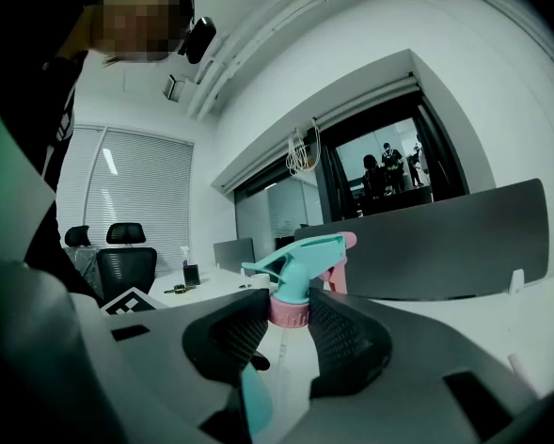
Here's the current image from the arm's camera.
Looking through the camera, point x=291, y=350 is about twenty-two centimetres away.
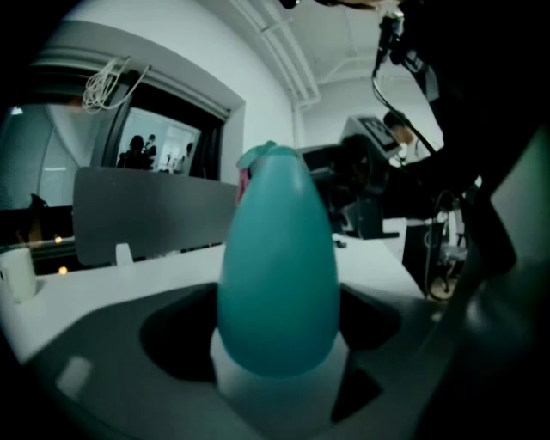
Looking through the camera, point x=328, y=109 is about one hundred fifty-seven centimetres away.
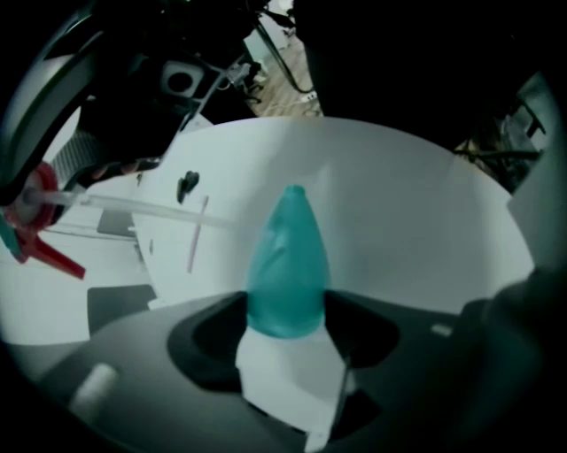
Looking through the camera, the bottle @ x=287, y=265 is about eight centimetres away.
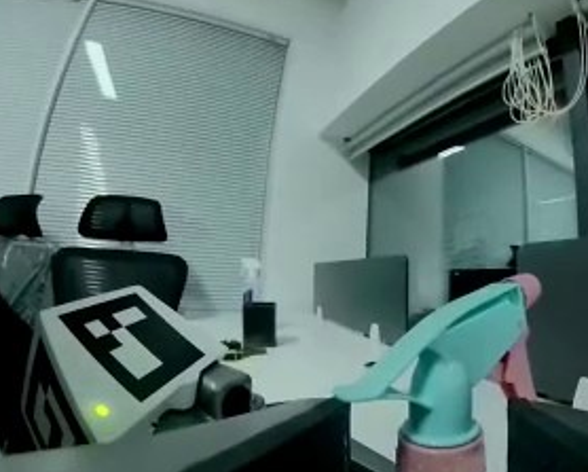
Looking through the camera, point x=358, y=9 is about one hundred sixty centimetres away.
